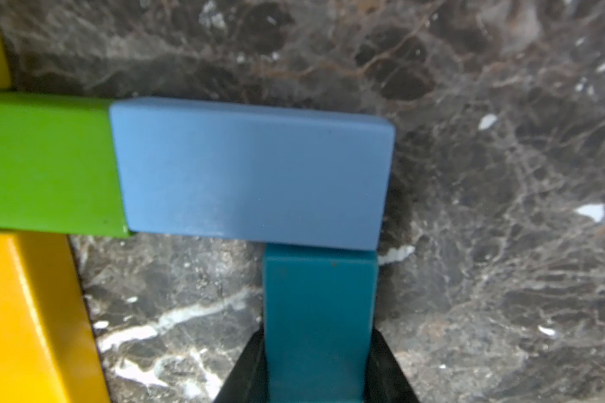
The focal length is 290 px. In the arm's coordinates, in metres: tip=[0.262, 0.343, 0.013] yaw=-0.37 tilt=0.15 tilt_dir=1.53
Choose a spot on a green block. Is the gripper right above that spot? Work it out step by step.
Green block: at (12, 165)
Where the gripper would land: (315, 336)
Offset right in the image ~ -0.067 m
Offset up in the image ~ 0.060 m
Image right, in the arm's axes = (cos(yaw), sin(yaw)) = (cos(-0.37), sin(-0.37)) = (0.932, -0.362)
Image up, in the arm's axes = (-sin(yaw), cos(yaw)) = (0.362, 0.932)
Move = offset right * image right + offset up * image up = -0.067 * (0.932, -0.362) + 0.060 * (0.362, 0.932) = (-0.041, 0.080) m
Target = tip + move = (0.262, 0.343) + (-0.041, 0.080) = (0.221, 0.423) m
Length of the move = sqrt((-0.041)**2 + 0.080**2) = 0.090 m
Lined up (within 0.02 m)? 0.090 >= 0.02, so no
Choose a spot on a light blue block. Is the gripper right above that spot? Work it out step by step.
Light blue block: at (255, 173)
Where the gripper would land: (315, 336)
Offset right in the image ~ -0.013 m
Offset up in the image ~ 0.058 m
Image right, in the arm's axes = (cos(yaw), sin(yaw)) = (cos(-0.37), sin(-0.37)) = (0.932, -0.362)
Image up, in the arm's axes = (-sin(yaw), cos(yaw)) = (0.362, 0.932)
Move = offset right * image right + offset up * image up = -0.013 * (0.932, -0.362) + 0.058 * (0.362, 0.932) = (0.009, 0.059) m
Target = tip + move = (0.262, 0.343) + (0.009, 0.059) = (0.271, 0.402) m
Length of the move = sqrt(0.009**2 + 0.059**2) = 0.060 m
Lined up (within 0.02 m)? 0.060 >= 0.02, so no
